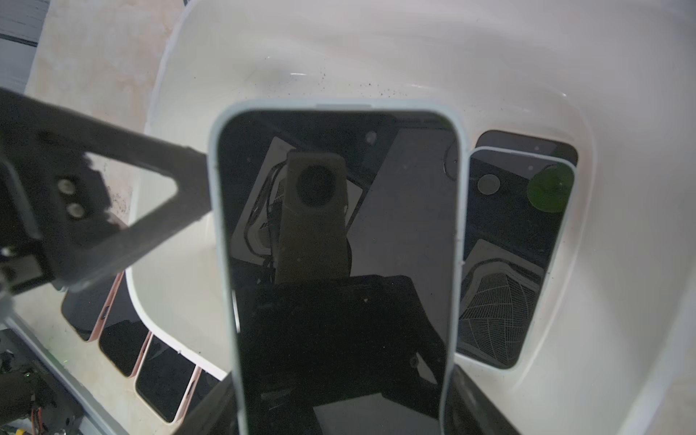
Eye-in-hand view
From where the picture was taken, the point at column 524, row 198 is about 173 millimetres away.
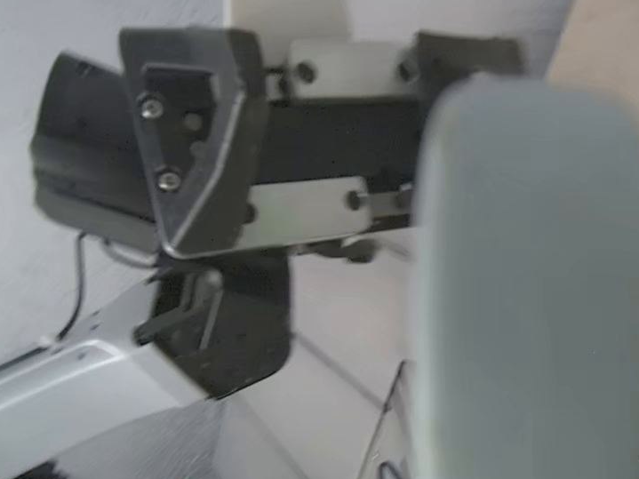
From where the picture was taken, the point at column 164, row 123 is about 217 millimetres away.
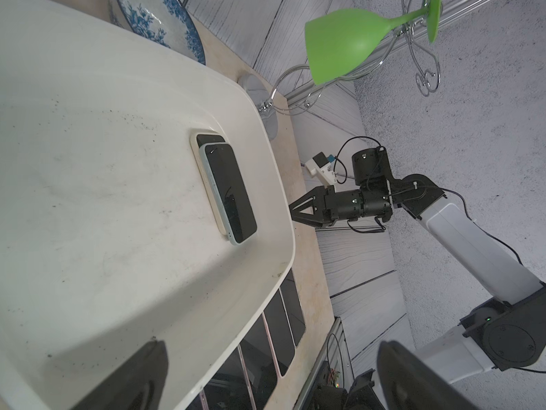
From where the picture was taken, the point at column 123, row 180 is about 234 millimetres away.
